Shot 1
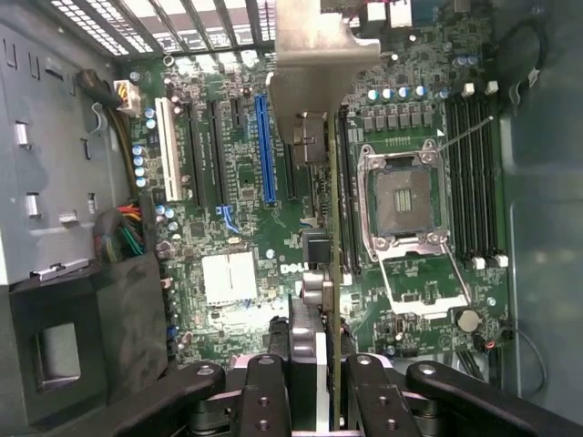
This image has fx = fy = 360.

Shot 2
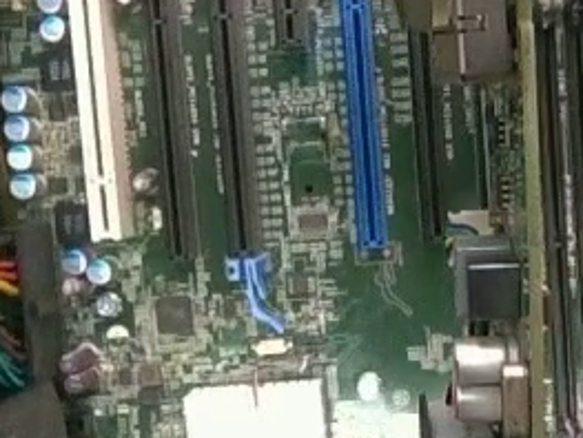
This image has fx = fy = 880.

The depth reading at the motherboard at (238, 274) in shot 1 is 31.2 centimeters.
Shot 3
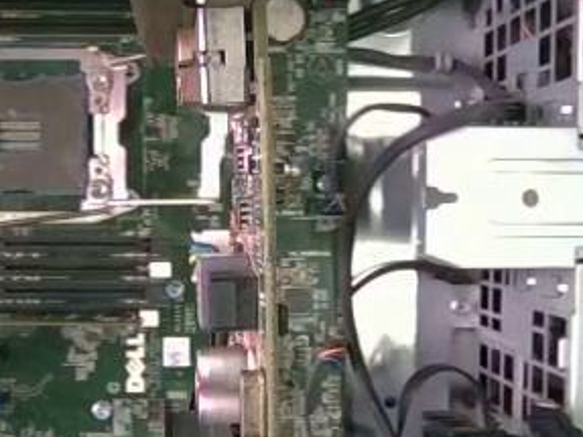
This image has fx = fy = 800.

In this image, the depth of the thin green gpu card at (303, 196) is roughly 35.8 centimeters.
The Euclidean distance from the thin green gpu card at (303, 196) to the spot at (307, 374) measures 7.9 centimeters.
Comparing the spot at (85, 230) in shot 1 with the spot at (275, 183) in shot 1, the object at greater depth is the spot at (275, 183) in shot 1.
